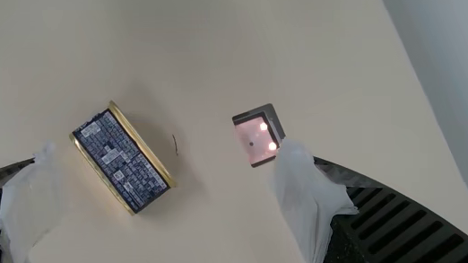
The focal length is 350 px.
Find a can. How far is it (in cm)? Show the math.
Position in the image: (123, 162)
Opposite edges: (91, 119), (154, 200)
Span in pixels = sqrt((154 - 91)^2 + (200 - 119)^2) = 103 px
Actual span: about 9.4 cm
Distance from the camera = focal length * actual span / span in pixels = 350 * 9.4 / 103 = 31.9 cm
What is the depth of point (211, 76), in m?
0.394
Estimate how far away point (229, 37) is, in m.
0.405
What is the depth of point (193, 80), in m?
0.390
